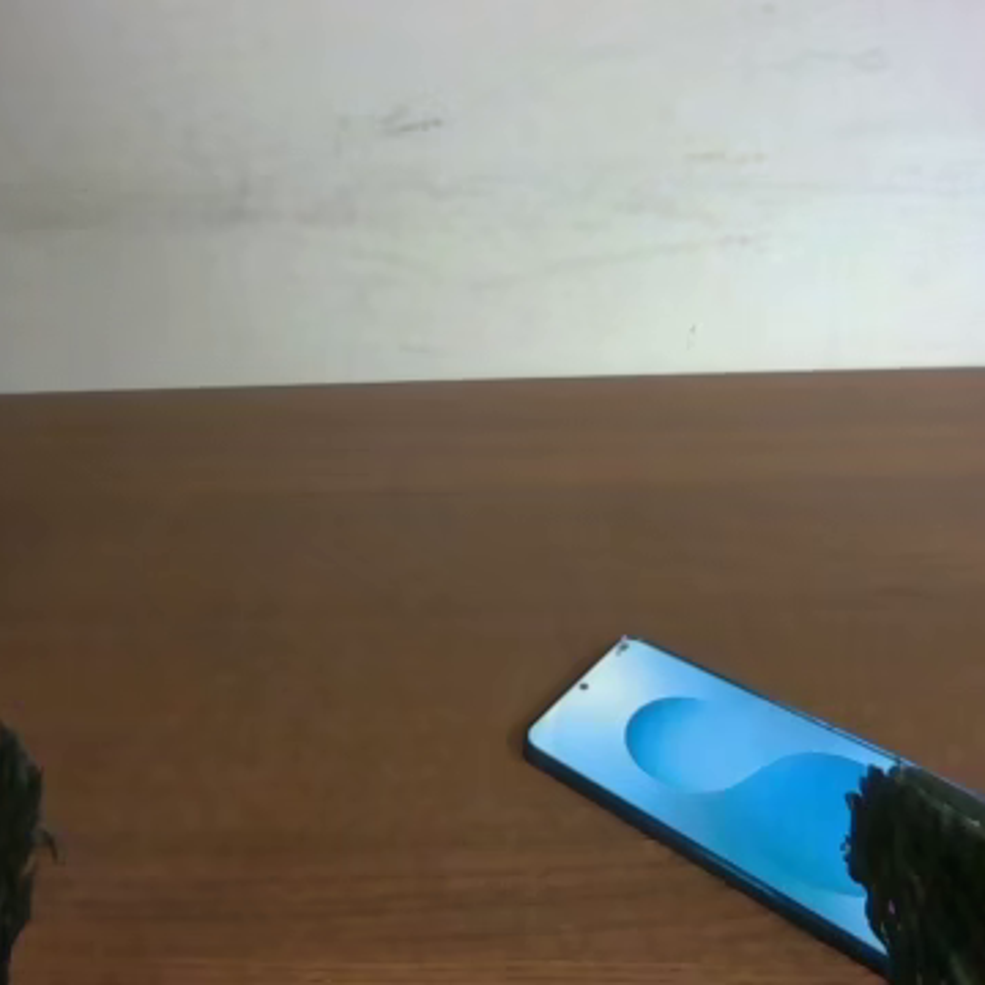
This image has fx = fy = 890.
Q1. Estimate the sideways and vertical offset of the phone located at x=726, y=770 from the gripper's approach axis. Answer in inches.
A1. 3.6 inches right, then 5.9 inches down

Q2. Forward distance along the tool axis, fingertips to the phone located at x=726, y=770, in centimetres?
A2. 16.5 centimetres

